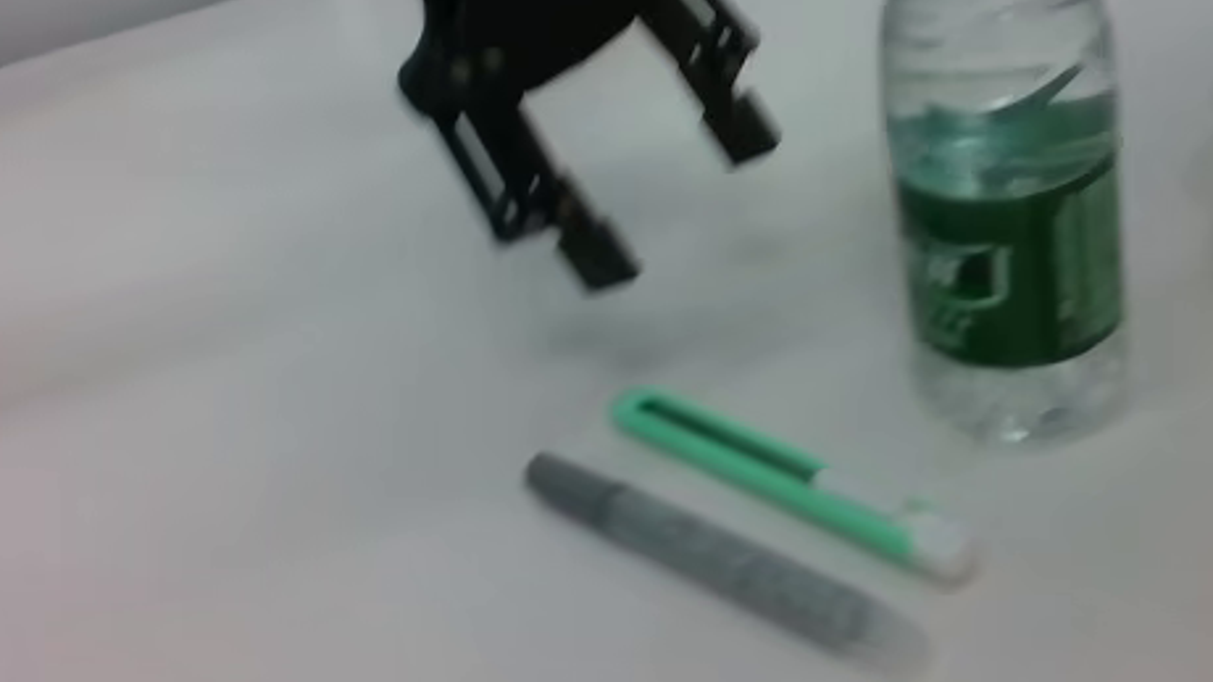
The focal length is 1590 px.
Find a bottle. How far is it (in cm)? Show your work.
Location: (995, 27)
Endpoints: (884, 111), (1115, 92)
Apparent size = sqrt((1115 - 884)^2 + (111 - 92)^2) = 232 px
Real size: about 5.7 cm
Depth = focal length * real size / apparent size = 1590 * 5.7 / 232 = 39.1 cm
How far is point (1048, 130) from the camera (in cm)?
38.6
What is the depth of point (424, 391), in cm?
50.0
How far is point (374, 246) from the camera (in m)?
0.583
